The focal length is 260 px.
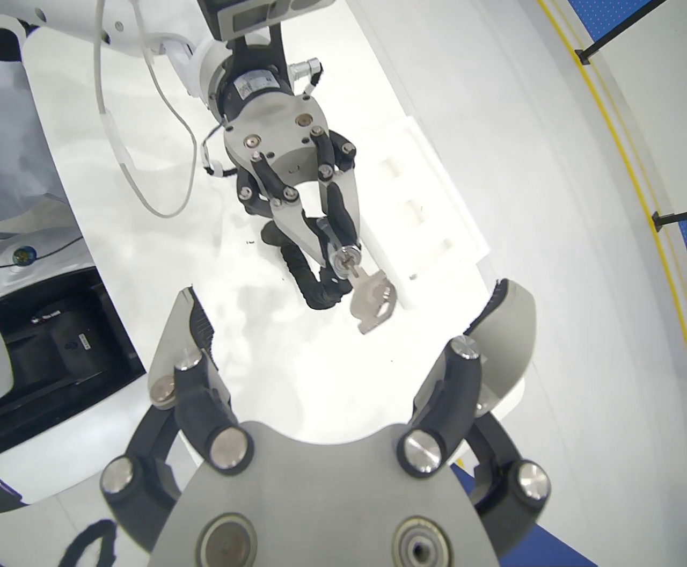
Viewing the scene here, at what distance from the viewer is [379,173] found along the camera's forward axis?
0.450 meters

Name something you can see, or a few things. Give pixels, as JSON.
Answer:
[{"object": "key", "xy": [373, 301]}]

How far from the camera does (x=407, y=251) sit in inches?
17.75

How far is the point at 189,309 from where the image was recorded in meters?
0.102

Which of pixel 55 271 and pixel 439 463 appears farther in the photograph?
pixel 55 271

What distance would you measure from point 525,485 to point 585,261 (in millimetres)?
2123

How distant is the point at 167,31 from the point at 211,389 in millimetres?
264

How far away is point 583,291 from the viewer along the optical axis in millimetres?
1470

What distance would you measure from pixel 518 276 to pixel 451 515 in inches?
63.57

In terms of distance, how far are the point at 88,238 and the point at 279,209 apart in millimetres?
363

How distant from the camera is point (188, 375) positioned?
77 mm

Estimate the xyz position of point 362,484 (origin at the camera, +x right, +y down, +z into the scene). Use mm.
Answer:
(6, 45, 53)

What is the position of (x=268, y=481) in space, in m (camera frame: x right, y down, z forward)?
(-0.014, 0.045, 0.054)

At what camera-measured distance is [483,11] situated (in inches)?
58.60

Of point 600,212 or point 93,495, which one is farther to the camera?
point 600,212

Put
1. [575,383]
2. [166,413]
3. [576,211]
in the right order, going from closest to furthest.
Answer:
1. [166,413]
2. [575,383]
3. [576,211]

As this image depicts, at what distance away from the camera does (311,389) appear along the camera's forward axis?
41.3 centimetres

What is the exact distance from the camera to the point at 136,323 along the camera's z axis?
0.358m
